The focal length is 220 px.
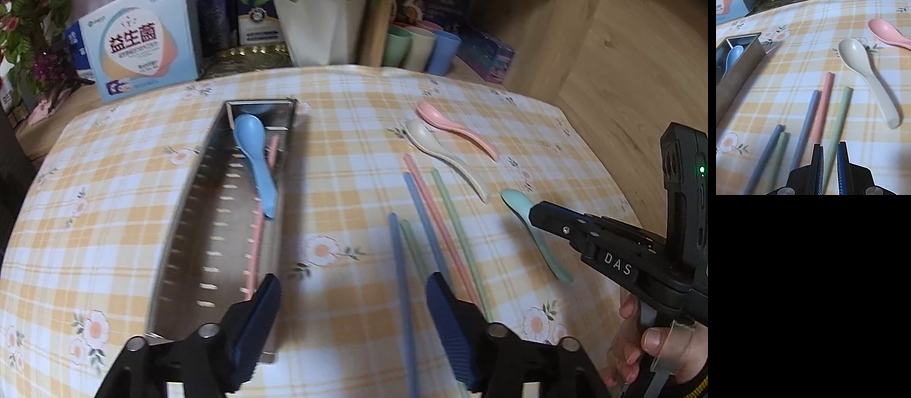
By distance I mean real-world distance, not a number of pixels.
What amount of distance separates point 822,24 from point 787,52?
0.089 metres

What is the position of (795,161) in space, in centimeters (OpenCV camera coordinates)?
(-1.9, 6.6, 21.5)

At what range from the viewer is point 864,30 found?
336 mm

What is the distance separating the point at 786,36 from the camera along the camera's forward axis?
1.289 ft

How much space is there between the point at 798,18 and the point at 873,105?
27.8 cm

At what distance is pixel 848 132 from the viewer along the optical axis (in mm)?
221

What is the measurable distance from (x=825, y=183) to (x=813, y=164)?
0.106 m

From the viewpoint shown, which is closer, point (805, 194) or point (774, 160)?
point (805, 194)

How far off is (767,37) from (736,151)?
0.249 metres

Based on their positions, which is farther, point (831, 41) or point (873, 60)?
point (831, 41)

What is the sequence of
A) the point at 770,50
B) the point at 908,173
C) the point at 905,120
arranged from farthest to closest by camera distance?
the point at 770,50
the point at 905,120
the point at 908,173

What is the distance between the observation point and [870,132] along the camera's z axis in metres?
0.213

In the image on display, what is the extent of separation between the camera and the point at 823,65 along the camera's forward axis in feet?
0.993

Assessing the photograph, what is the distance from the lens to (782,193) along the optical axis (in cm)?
7.8

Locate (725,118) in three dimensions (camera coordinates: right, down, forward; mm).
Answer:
(-128, 30, 295)

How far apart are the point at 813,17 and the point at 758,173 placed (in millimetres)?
314

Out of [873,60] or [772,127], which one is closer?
[772,127]

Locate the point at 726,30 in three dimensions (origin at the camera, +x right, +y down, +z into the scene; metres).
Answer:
(-0.235, -0.180, 0.528)

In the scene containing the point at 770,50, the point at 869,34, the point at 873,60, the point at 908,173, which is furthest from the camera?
the point at 770,50

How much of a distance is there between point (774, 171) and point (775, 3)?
1.792 ft

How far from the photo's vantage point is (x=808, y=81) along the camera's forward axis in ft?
0.959

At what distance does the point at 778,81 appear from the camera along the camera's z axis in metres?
0.310

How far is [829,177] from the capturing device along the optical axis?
195 mm
